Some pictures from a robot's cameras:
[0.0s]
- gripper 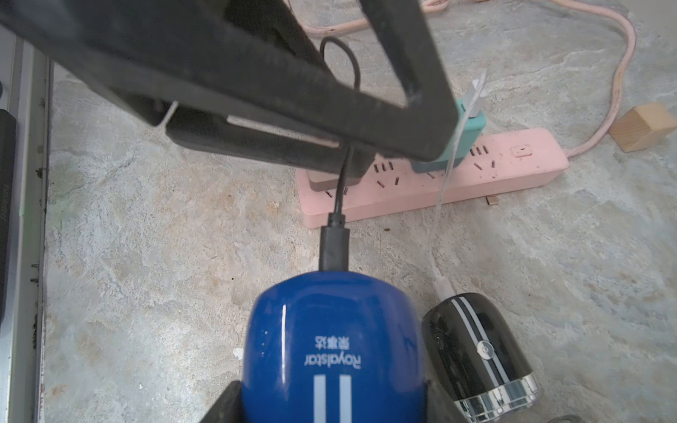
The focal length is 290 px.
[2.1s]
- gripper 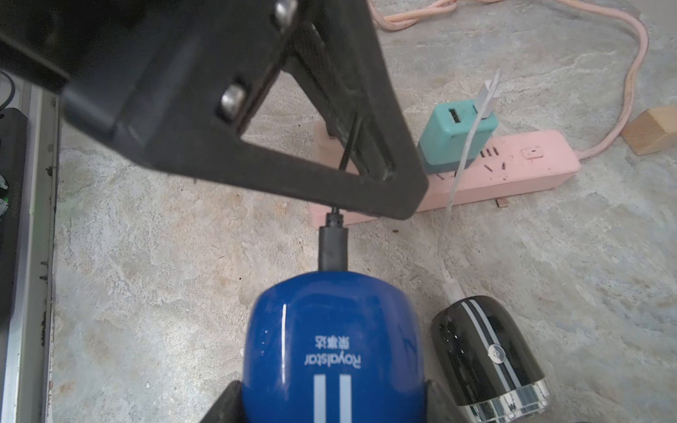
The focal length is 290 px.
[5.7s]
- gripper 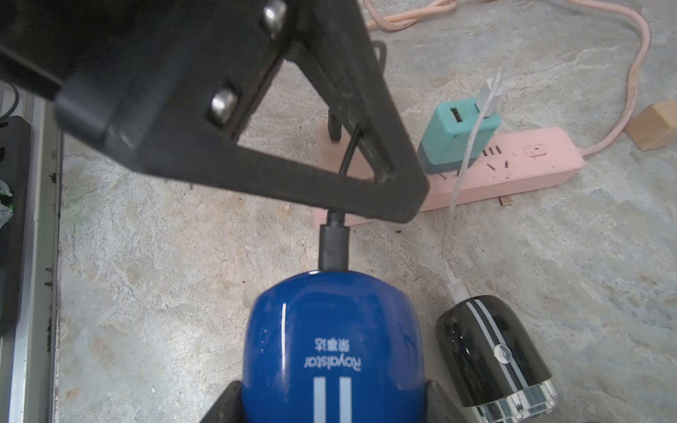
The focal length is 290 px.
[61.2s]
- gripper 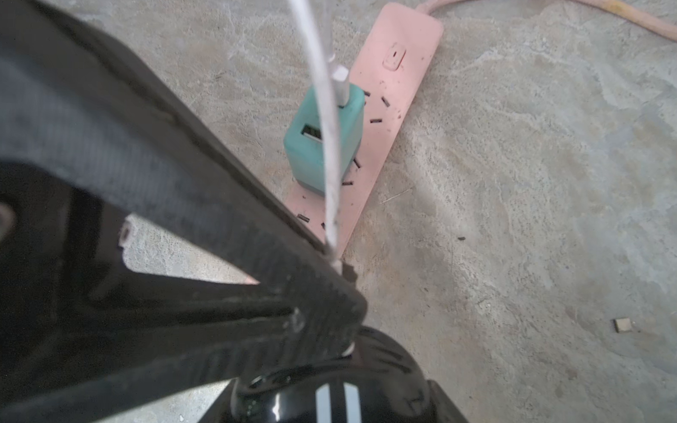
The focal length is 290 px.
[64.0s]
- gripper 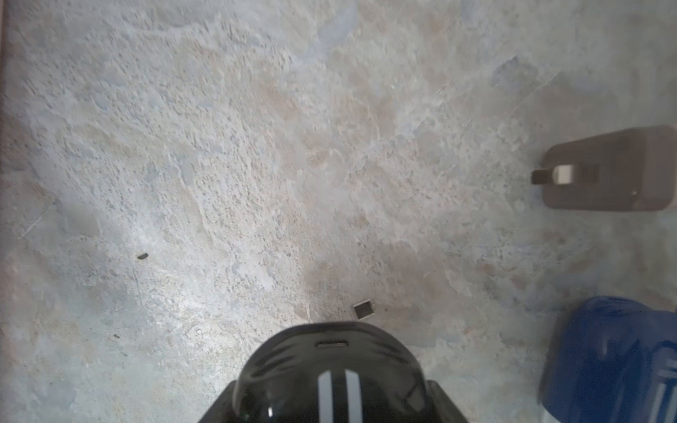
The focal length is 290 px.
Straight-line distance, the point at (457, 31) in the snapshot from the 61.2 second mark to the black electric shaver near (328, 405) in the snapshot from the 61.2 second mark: twenty-six centimetres.
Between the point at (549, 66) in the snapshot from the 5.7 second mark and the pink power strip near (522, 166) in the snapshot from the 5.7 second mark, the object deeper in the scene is the point at (549, 66) in the snapshot from the 5.7 second mark.
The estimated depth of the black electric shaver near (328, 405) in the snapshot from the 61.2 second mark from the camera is six centimetres.
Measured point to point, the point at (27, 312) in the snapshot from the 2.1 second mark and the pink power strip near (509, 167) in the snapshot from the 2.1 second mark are thirty-eight centimetres apart.
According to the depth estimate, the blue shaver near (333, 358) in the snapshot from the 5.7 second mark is seven centimetres from the camera.
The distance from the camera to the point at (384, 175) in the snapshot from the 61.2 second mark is twenty-one centimetres.
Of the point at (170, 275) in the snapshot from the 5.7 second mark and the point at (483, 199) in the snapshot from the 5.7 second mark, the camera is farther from the point at (483, 199) in the snapshot from the 5.7 second mark.
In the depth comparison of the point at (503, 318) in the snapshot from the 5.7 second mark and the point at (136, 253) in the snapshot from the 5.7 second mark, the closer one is the point at (503, 318) in the snapshot from the 5.7 second mark.
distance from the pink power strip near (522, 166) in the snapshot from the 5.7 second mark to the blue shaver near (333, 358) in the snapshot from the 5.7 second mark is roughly twenty-four centimetres
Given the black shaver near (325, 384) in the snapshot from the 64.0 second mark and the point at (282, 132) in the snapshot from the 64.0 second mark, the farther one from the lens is the point at (282, 132) in the snapshot from the 64.0 second mark.
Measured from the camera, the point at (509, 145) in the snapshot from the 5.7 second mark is twenty-five centimetres away.
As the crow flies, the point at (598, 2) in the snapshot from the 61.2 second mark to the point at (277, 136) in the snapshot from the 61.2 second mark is twenty-seven centimetres.
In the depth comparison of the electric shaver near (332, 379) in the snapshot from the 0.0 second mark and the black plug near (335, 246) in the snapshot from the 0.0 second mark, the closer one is the electric shaver.
